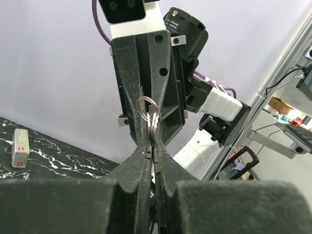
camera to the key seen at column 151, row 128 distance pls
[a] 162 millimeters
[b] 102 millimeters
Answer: a
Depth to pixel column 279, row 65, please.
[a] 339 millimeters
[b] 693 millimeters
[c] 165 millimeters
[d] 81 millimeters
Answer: b
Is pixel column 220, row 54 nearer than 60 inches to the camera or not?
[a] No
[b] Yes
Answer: b
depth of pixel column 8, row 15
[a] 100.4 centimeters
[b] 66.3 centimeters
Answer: b
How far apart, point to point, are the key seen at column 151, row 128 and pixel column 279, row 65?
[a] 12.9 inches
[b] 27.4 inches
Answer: b
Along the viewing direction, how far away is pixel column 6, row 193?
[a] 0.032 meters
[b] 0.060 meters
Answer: a
